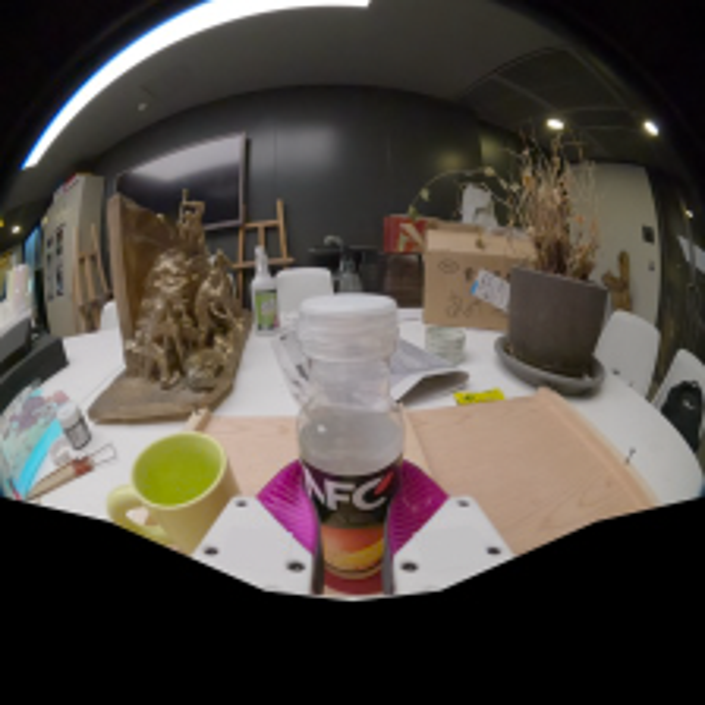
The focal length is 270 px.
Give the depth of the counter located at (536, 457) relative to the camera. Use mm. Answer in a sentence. That's 257mm.
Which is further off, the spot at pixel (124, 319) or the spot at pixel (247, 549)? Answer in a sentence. It would be the spot at pixel (124, 319).
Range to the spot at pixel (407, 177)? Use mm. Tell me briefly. 2090mm from the camera.
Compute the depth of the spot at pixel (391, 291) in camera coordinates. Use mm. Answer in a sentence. I'd estimate 1908mm.
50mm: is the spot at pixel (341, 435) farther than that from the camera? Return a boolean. True
